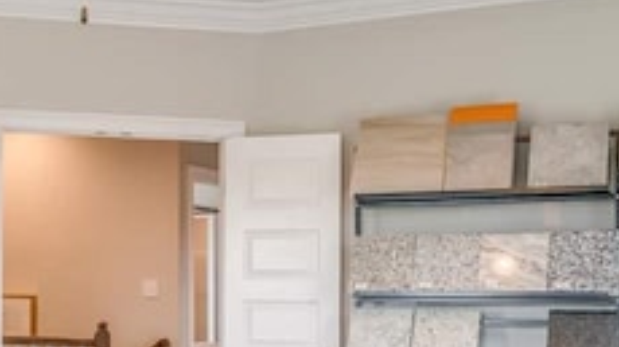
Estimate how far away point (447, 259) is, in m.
4.910
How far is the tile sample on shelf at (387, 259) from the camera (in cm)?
502.3
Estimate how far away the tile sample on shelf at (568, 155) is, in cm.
472.7
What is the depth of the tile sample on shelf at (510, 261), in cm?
478.1
